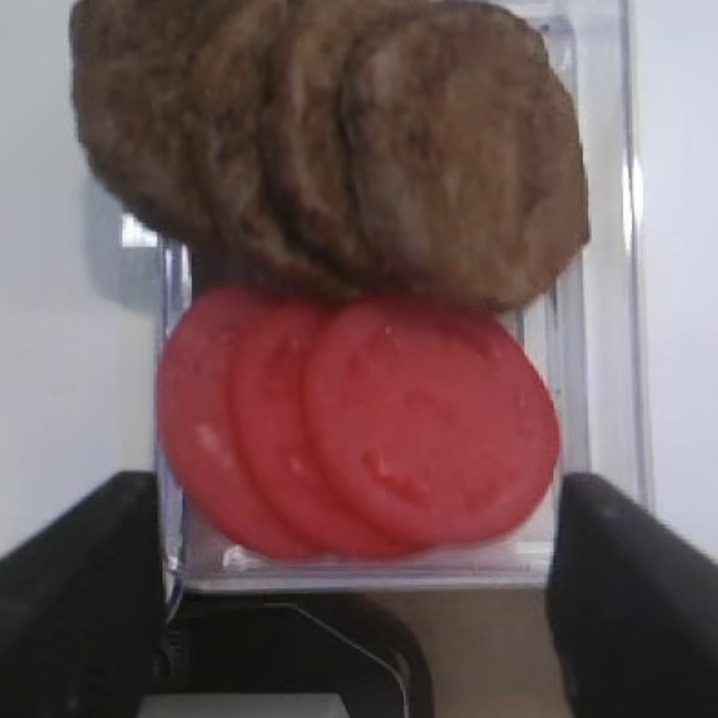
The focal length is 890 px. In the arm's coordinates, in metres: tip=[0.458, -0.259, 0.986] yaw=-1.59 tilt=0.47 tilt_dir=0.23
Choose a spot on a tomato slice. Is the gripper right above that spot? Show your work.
Tomato slice: at (426, 406)
Spot straight below the gripper: (410, 483)
Error right in the image ≈ 0.004 m
Error up in the image ≈ 0.021 m
Image right, in the arm's axes = (cos(yaw), sin(yaw)) = (cos(-1.59), sin(-1.59)) = (-0.019, -1.000)
Image up, in the arm's axes = (-sin(yaw), cos(yaw)) = (1.000, -0.019)
Move = error right * image right + error up * image up = 0.004 * (-0.019, -1.000) + 0.021 * (1.000, -0.019) = (0.021, -0.004) m
Goal = tip + move = (0.458, -0.259) + (0.021, -0.004) = (0.479, -0.263) m
Distance to move = sqrt(0.021^2 + (-0.004)^2) = 0.021 m
Lined up (within 0.02 m)? 0.021 >= 0.02, so no
